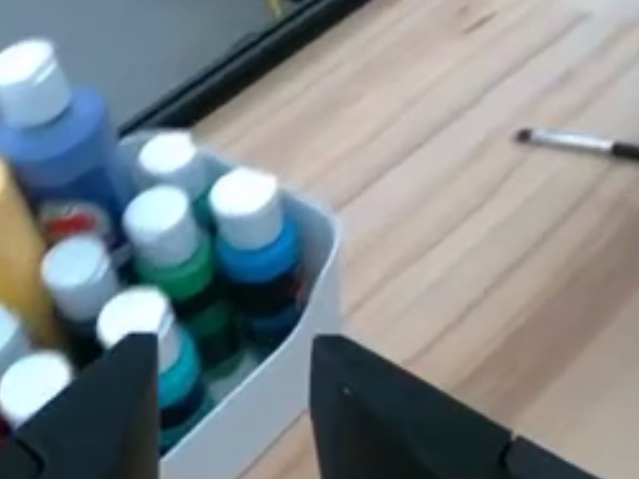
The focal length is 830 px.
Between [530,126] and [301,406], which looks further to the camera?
[530,126]

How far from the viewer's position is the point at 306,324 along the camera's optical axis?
0.336m

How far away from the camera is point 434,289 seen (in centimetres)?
41.5

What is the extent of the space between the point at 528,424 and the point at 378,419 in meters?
0.293

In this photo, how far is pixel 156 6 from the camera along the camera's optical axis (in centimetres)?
233.3

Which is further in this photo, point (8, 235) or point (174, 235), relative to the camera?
point (174, 235)

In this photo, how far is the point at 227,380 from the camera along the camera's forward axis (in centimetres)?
38.2

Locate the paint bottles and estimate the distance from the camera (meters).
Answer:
(34, 281), 0.319 meters

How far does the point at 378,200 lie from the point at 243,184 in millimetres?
146

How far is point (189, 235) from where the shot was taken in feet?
1.086

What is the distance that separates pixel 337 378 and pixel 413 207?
0.364 m

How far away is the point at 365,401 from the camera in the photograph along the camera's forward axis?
0.087 metres

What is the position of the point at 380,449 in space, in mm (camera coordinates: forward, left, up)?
(83, -6, -20)

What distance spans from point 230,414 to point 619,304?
0.186 m

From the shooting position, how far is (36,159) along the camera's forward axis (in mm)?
308

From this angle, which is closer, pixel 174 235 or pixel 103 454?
pixel 103 454

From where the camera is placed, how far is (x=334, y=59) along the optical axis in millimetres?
560

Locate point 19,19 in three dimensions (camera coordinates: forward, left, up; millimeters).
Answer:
(2425, 926, 684)
